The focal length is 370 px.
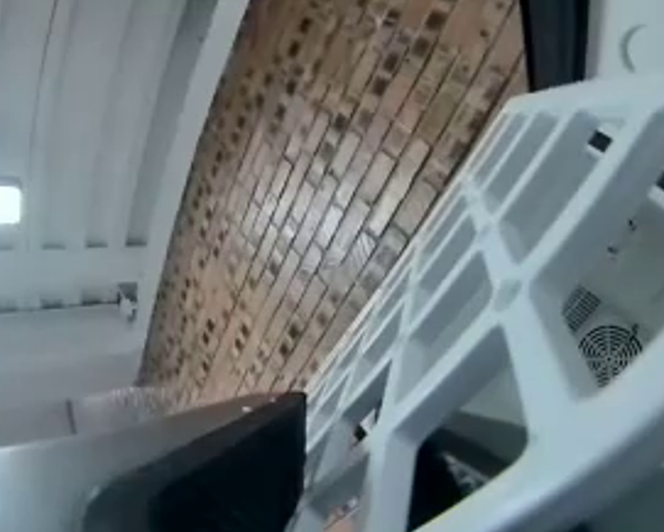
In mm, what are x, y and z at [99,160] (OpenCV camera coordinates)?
(-1122, -480, 1572)

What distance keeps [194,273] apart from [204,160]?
44.8 cm

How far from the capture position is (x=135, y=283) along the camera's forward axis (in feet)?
7.026

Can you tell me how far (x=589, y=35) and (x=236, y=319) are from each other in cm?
123.5

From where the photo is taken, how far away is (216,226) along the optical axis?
4.244 feet

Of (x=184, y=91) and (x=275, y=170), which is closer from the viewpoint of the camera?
(x=275, y=170)

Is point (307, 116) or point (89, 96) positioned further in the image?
point (89, 96)

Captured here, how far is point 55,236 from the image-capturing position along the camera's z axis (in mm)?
1679

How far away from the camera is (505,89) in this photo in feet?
1.859

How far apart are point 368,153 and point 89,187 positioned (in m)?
1.538

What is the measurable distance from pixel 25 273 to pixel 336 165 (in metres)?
1.864

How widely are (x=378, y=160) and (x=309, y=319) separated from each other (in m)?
0.455

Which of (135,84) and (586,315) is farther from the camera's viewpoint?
(135,84)

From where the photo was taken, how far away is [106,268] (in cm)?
197.4

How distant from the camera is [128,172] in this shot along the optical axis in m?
1.715

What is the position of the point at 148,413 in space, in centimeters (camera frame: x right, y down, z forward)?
(-111.2, 91.3, 210.2)

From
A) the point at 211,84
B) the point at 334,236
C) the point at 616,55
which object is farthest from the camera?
the point at 211,84

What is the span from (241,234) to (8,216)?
902 millimetres

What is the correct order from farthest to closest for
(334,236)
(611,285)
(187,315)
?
1. (187,315)
2. (334,236)
3. (611,285)

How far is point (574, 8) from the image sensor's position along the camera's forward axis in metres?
0.120

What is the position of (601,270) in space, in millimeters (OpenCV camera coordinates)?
(322, 13, 386)

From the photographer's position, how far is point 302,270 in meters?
0.988

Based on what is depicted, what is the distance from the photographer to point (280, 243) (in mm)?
1044
